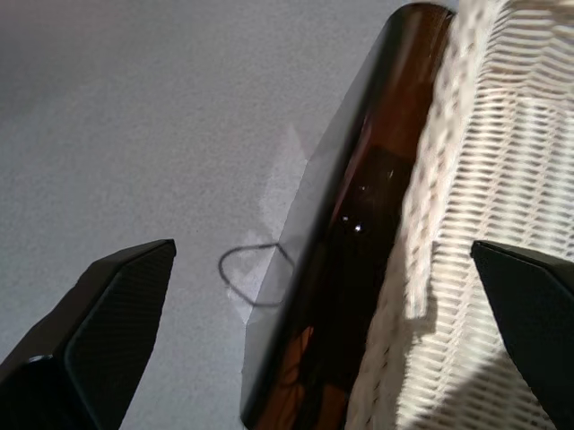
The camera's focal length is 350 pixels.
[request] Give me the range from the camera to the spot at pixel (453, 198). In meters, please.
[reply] 0.204 m.
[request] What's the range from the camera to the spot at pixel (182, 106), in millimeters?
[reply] 611 mm.
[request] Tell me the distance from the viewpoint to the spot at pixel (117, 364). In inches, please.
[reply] 3.0 in.
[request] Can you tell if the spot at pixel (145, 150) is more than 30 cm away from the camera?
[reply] Yes.
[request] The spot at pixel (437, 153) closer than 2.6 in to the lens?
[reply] No.
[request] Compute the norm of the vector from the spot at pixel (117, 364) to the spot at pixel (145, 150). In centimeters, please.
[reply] 58.1 cm.
